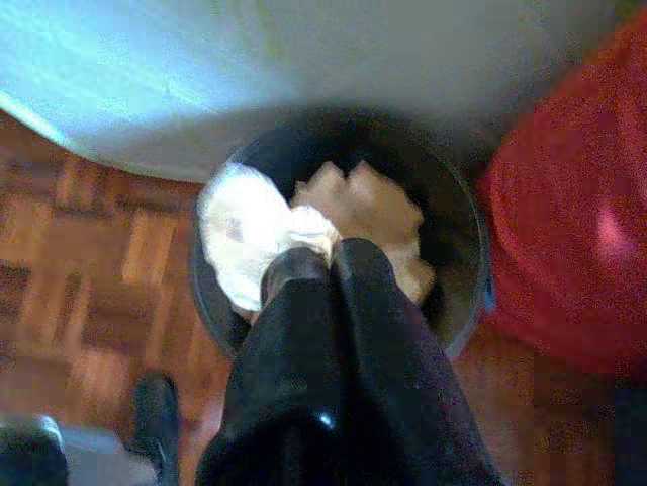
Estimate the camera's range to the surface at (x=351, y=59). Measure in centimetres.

42.5 cm

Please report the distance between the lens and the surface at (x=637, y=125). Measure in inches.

9.6 in

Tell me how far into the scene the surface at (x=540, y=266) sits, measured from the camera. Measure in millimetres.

386 mm

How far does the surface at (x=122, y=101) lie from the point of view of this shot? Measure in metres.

0.556 m

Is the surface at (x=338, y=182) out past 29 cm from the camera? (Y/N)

Y

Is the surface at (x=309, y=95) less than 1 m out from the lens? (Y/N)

Y

